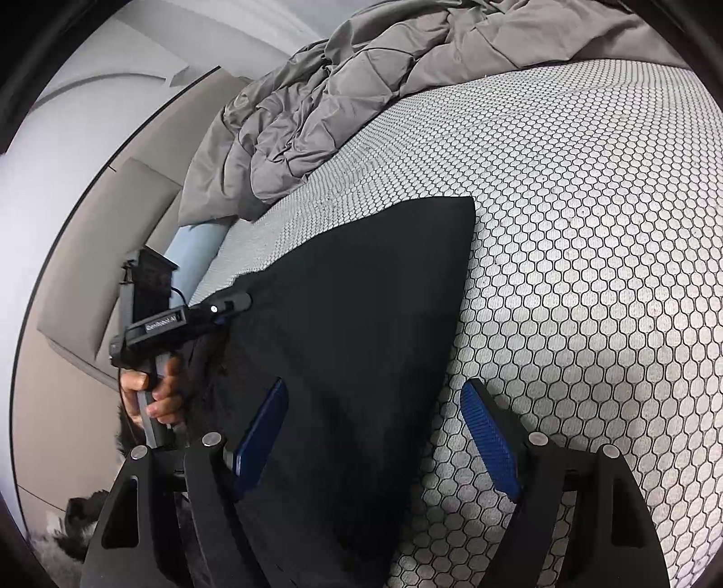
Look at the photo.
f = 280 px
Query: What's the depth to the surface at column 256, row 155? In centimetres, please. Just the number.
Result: 59.6
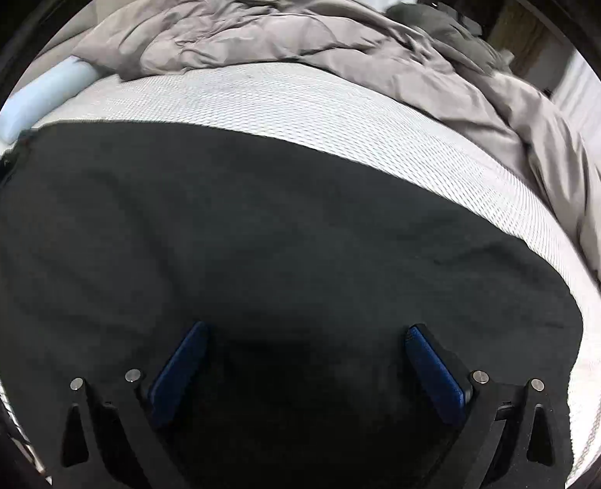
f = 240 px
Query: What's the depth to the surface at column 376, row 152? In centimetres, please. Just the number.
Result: 22.2
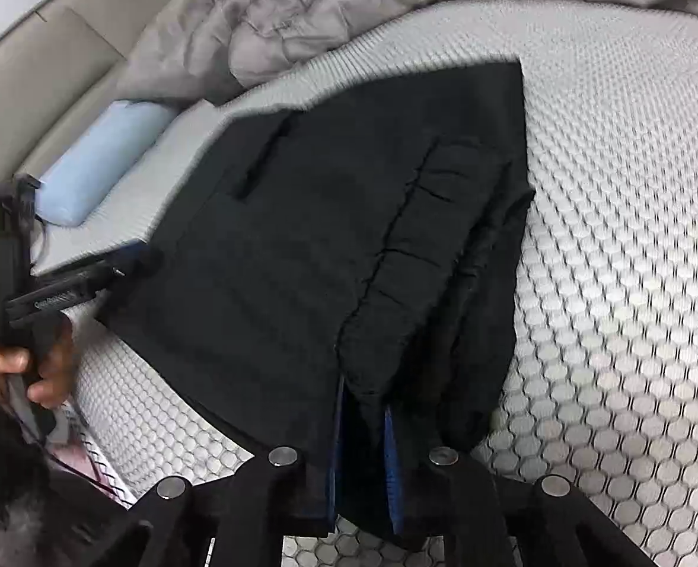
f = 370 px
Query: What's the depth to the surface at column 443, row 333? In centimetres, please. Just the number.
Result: 12.6
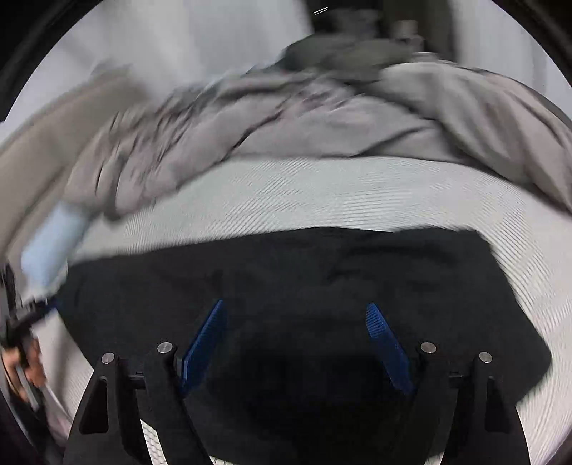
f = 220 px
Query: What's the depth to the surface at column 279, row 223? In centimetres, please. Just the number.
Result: 30.4
